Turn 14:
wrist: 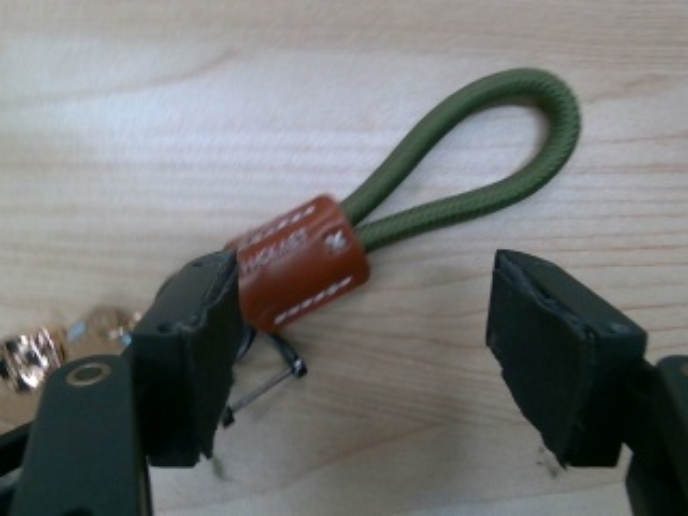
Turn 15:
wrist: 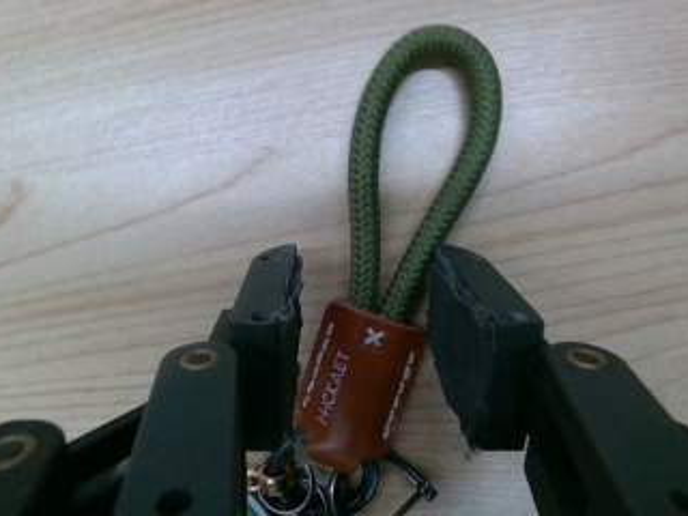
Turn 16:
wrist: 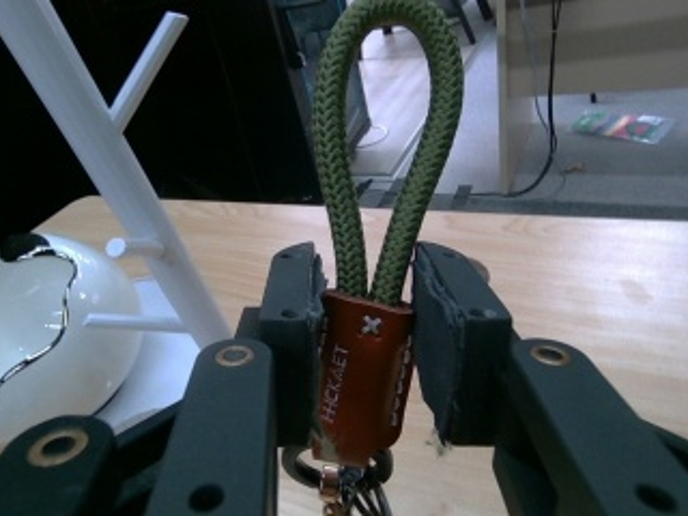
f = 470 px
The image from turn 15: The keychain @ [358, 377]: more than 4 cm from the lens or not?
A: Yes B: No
A
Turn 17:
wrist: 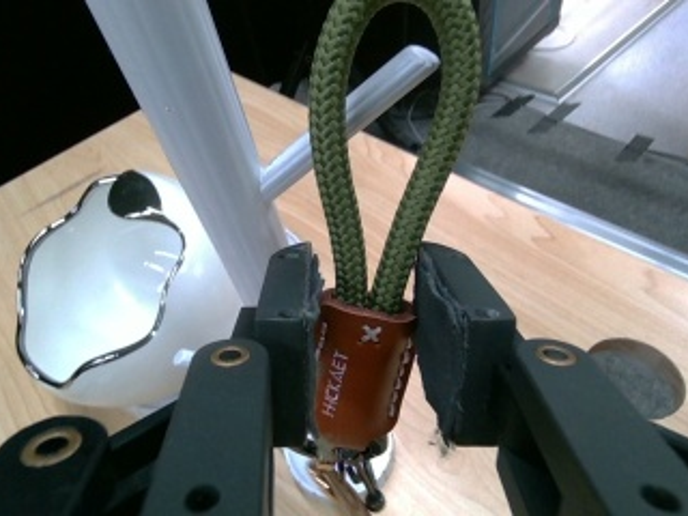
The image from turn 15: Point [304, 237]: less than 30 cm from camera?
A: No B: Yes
B
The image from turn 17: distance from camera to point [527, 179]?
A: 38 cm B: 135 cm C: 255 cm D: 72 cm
B
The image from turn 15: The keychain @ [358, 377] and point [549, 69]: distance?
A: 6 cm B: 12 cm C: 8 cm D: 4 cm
C
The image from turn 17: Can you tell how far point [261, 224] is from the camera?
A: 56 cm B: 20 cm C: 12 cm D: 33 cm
C
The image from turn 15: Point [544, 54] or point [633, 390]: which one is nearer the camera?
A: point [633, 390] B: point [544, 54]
A
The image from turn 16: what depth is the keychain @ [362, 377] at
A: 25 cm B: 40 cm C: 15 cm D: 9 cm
D
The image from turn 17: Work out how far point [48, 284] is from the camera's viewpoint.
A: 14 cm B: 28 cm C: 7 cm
B
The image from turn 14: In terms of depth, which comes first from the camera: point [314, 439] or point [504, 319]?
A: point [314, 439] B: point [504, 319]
B
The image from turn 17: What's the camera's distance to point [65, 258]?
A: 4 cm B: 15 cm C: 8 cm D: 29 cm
D
